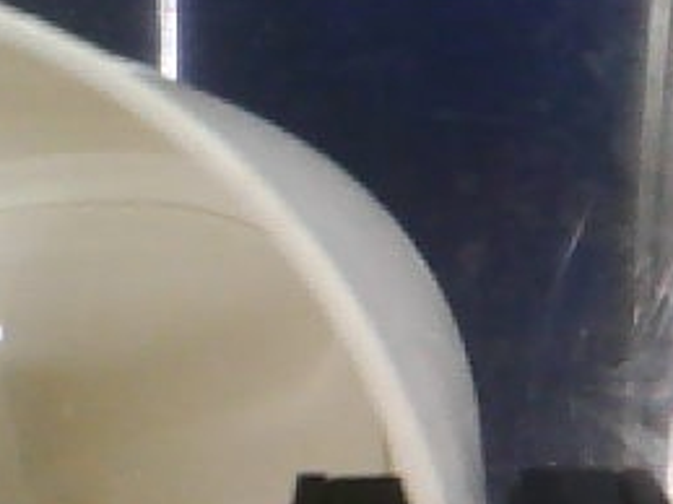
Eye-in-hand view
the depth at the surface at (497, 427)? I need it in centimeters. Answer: 32.5
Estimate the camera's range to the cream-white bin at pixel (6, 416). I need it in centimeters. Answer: 17.3
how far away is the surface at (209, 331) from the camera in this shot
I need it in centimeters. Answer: 17.0
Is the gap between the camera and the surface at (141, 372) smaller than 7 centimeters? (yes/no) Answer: No.
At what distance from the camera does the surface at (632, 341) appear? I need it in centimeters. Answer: 33.6
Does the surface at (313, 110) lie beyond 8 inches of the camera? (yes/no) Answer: Yes.
